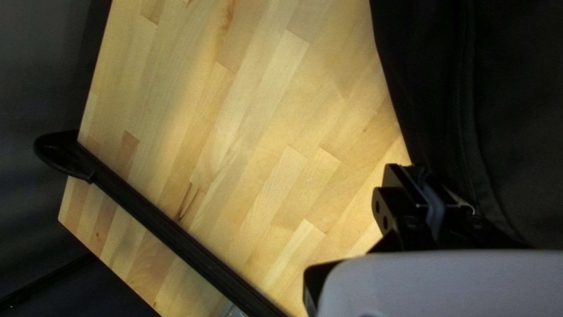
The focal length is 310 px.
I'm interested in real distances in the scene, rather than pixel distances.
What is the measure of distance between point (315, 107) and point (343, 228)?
0.411ft

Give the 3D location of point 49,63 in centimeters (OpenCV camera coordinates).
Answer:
(-36.8, -16.1, 49.1)

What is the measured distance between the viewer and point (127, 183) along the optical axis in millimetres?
421

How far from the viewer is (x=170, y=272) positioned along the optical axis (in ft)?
1.41

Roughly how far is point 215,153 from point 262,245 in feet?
0.40

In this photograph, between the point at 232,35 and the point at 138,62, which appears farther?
the point at 138,62

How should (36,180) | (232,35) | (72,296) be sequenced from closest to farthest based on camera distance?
(232,35) → (36,180) → (72,296)

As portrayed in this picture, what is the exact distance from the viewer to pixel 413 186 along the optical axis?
0.13 meters

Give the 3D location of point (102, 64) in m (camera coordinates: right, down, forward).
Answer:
(-0.227, -0.128, 0.394)

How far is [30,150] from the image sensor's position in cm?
54.1

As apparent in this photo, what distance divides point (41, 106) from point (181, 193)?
333mm

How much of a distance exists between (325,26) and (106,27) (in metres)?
0.28

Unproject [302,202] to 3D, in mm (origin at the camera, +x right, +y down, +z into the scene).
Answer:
(24, 41, 327)

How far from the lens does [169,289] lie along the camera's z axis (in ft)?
1.43

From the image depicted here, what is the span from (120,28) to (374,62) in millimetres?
301

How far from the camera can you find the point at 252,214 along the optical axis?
1.165ft

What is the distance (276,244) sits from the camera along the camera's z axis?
35.1 centimetres

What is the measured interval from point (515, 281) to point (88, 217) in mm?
534

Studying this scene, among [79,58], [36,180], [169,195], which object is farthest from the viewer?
[36,180]

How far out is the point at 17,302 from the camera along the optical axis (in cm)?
66.7

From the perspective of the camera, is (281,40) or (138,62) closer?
(281,40)

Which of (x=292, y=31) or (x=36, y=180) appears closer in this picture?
(x=292, y=31)

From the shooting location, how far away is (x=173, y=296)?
1.433 feet
